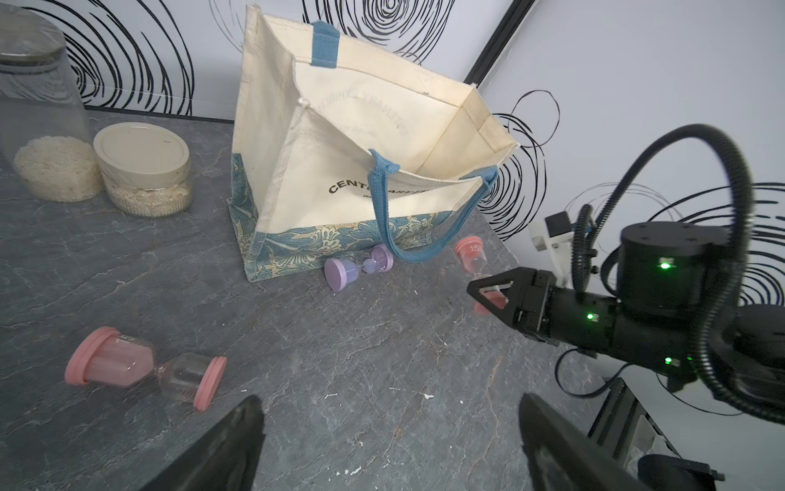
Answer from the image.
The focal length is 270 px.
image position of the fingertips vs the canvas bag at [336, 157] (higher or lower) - lower
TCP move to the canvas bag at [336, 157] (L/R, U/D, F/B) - 50mm to the left, 42mm up and 205mm forward
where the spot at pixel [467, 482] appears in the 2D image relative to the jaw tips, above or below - below
